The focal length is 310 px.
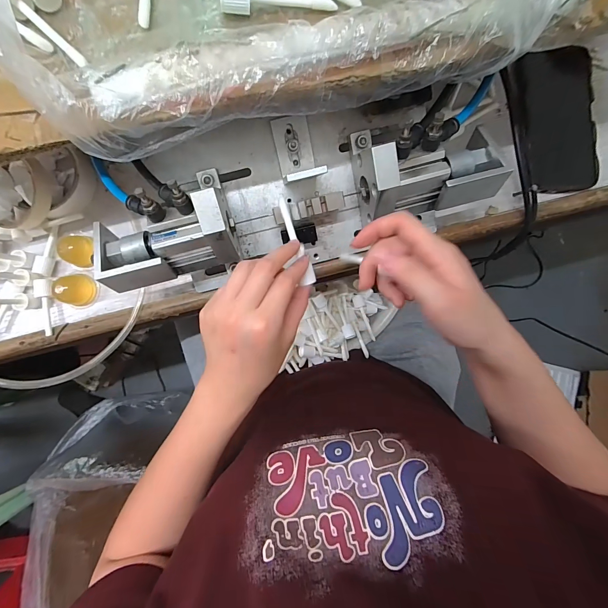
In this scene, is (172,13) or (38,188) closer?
(172,13)

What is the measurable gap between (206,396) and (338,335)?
28.5 centimetres

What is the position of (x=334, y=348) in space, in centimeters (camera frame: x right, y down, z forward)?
(4.8, 7.1, 50.6)

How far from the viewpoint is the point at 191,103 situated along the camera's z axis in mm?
200

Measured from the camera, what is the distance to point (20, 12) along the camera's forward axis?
201mm

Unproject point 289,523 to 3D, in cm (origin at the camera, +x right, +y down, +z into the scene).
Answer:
(-1.0, 14.0, 20.5)

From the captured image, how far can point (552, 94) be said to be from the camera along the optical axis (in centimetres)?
38.0

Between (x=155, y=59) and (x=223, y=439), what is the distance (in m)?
0.286

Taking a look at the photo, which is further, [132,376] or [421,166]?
[132,376]

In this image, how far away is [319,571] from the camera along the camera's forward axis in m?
0.182

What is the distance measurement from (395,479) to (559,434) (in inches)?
5.98

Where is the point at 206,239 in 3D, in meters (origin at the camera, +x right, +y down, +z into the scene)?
(-0.086, -0.057, 0.269)

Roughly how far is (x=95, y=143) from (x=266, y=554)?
29.2 centimetres

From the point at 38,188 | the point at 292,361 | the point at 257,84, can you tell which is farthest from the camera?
the point at 292,361

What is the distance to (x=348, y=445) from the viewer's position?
24.8 cm

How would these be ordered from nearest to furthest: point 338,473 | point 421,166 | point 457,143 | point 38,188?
point 338,473 < point 421,166 < point 38,188 < point 457,143

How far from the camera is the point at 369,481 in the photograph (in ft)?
0.733

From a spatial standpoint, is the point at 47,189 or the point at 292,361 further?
the point at 292,361

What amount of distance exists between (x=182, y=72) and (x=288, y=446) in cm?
28.6

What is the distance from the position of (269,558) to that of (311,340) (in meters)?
0.320

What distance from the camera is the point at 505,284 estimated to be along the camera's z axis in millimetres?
1217

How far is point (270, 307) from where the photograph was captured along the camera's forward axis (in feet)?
0.749

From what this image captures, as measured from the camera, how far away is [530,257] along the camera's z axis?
115.1 cm
